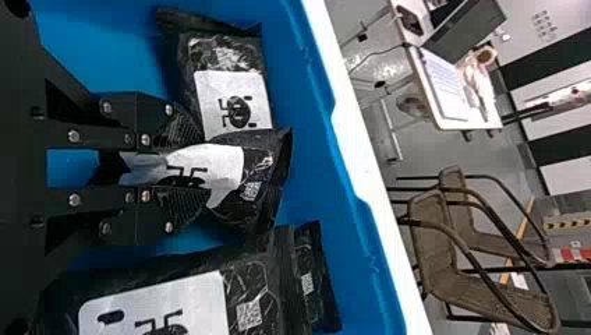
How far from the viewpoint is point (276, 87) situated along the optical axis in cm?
27.6

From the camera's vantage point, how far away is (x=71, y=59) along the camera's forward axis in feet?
0.62

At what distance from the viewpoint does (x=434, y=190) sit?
1.41 m

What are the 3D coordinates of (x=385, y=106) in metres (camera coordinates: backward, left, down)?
(-2.172, -0.616, -0.428)

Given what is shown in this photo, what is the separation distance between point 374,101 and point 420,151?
1.63 m

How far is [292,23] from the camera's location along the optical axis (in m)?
0.26

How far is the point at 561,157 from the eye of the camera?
20.374 feet

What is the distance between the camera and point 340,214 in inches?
9.79

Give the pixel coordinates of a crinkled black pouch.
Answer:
(261, 168)

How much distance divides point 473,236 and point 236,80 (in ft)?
5.88

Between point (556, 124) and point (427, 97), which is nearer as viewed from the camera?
point (427, 97)

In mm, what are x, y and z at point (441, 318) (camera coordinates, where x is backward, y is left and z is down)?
(-2004, -945, 1019)

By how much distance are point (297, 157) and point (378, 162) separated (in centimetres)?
181.6

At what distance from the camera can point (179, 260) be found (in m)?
0.18

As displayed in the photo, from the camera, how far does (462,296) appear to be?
1.16 metres

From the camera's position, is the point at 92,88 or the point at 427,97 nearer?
the point at 92,88

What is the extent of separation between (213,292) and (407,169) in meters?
2.29

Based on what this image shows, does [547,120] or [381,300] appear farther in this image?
[547,120]
